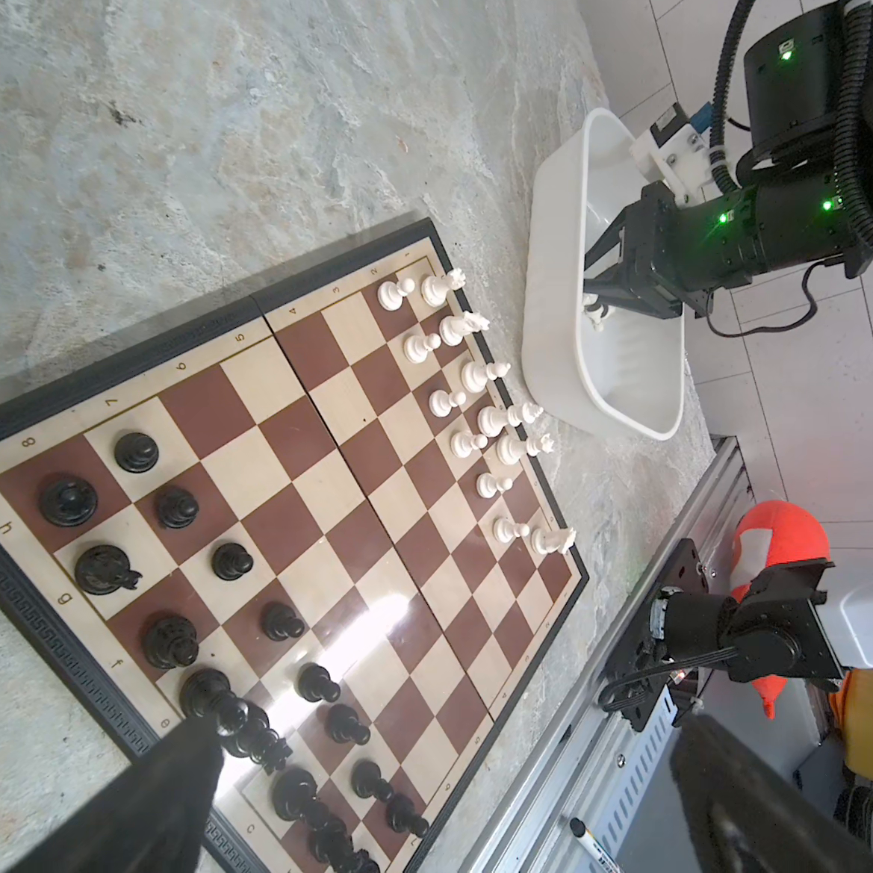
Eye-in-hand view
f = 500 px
In the camera image, if the gripper moves a little to the left, is it moving away from or toward the black pawn seen at (137, 451)?
[A] toward
[B] away from

A

If I drag the black plastic chessmen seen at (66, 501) straight toward the white pawn seen at (395, 289), which way does it move in the image, left or right?
[A] left
[B] right

B

Which direction should the black pawn seen at (137, 451) be nudged, right or left, to bring it sideways toward the white pawn seen at (395, 289) in the picture?
[A] left
[B] right

B

If the picture were mirrored top-to-bottom, would the black pawn seen at (137, 451) then sit nearer the bottom edge than the white pawn seen at (395, 289)?
[A] yes
[B] no

B

Would the black plastic chessmen need a longer hook than the white pawn seen at (395, 289) to pull it in to the camera?
[A] no
[B] yes

A

